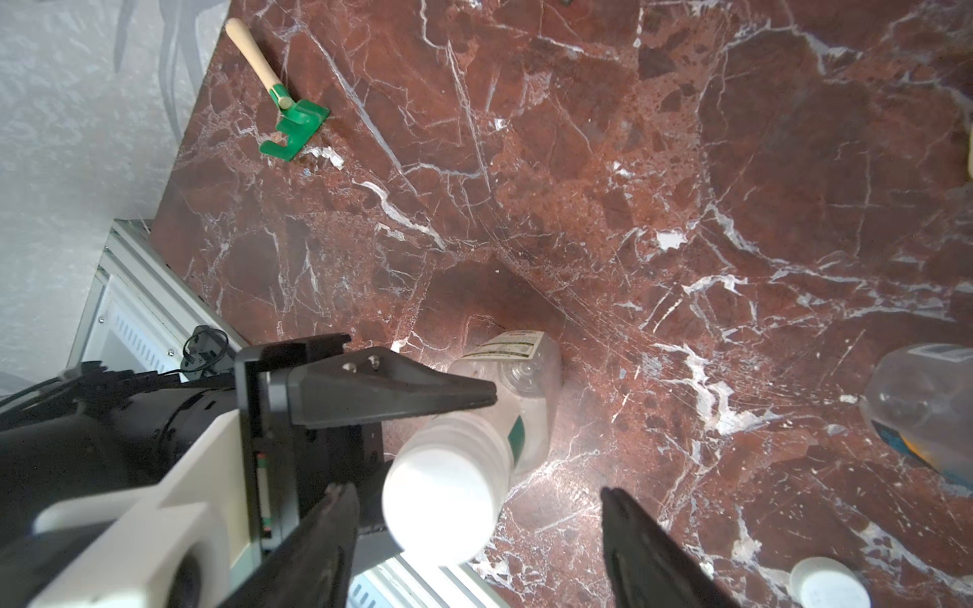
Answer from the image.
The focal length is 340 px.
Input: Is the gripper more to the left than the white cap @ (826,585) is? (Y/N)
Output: Y
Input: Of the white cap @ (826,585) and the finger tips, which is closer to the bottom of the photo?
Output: the white cap @ (826,585)
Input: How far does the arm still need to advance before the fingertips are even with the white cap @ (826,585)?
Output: 7.3 centimeters
